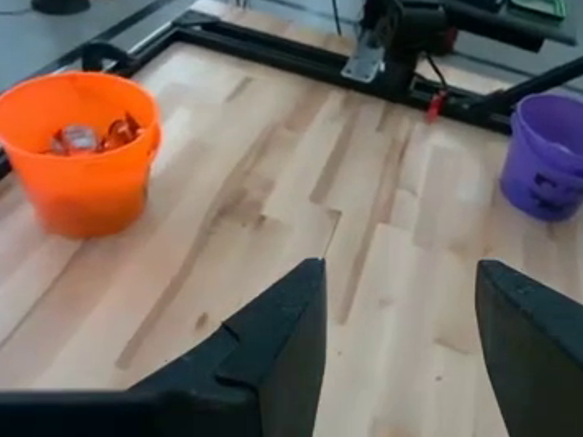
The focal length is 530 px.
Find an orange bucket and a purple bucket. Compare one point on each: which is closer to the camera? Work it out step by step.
Orange bucket: at (74, 193), depth ≈ 48.5 cm
Purple bucket: at (555, 185), depth ≈ 64.9 cm
Comparison: 48.5 < 64.9
Answer: orange bucket
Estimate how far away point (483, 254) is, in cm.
62.7
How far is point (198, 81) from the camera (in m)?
0.792
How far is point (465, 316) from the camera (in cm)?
55.1
